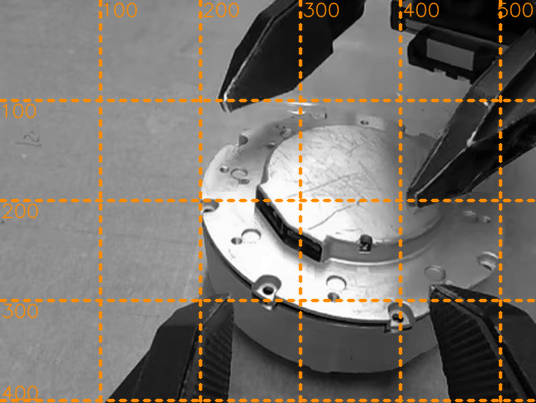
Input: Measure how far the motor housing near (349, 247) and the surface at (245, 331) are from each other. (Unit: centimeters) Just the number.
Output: 4.0
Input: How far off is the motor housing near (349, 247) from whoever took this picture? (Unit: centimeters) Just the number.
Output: 13.5
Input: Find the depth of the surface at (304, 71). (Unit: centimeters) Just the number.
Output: 16.8
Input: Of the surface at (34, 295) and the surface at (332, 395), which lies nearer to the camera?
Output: surface at (332, 395)
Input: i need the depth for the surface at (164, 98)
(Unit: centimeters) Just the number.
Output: 25.8
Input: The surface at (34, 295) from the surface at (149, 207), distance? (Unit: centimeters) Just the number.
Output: 5.3
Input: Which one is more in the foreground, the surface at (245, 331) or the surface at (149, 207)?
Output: surface at (245, 331)
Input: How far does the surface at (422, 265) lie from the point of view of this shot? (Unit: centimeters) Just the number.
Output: 13.8
